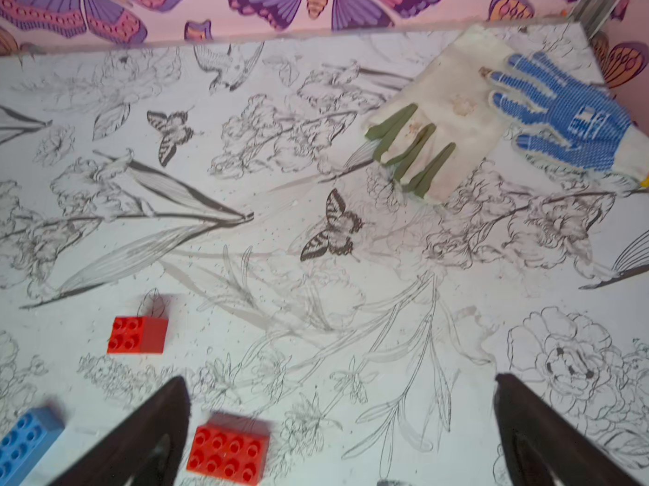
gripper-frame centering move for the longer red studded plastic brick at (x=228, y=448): 100 mm left; 206 mm down
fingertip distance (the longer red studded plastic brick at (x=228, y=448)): 249 mm
